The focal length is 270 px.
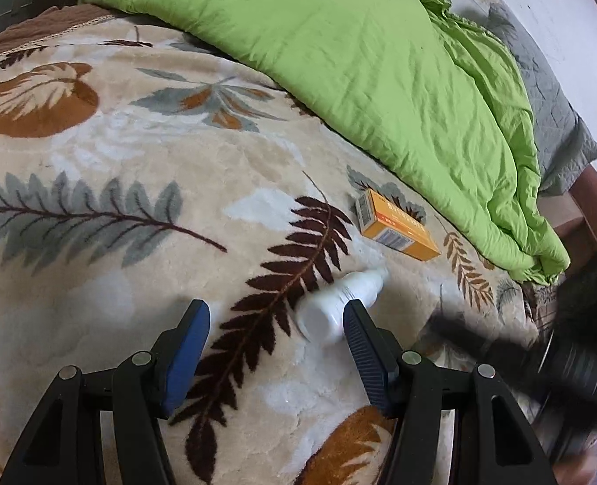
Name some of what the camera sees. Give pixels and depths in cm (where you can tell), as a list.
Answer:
- grey quilted cover [559,118]
- crumpled green quilt [366,53]: 32.9 cm
- orange carton [397,226]: 25.2 cm
- leaf-patterned blanket [103,189]: 13.0 cm
- white plastic bottle [338,305]

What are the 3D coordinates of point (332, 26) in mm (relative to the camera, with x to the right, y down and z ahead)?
(58, -320, 303)

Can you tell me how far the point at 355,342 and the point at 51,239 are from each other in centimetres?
16.0

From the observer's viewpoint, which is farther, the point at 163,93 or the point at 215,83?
the point at 215,83

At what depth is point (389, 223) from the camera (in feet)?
0.806

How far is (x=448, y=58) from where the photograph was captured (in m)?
0.436

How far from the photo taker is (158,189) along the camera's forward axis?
0.149 m

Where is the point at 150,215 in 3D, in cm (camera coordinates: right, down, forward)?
(-8.5, -1.5, 13.9)

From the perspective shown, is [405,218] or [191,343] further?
[405,218]

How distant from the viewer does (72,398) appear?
46mm

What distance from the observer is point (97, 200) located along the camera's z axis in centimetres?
12.5

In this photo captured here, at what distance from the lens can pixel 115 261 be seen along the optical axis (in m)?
0.116

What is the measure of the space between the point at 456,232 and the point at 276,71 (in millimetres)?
402

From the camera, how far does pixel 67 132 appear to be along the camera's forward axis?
13.0 centimetres

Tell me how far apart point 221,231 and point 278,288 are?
0.051 meters

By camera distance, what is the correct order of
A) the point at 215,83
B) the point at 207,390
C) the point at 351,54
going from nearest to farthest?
1. the point at 207,390
2. the point at 215,83
3. the point at 351,54

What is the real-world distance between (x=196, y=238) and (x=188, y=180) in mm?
42

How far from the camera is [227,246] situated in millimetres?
158
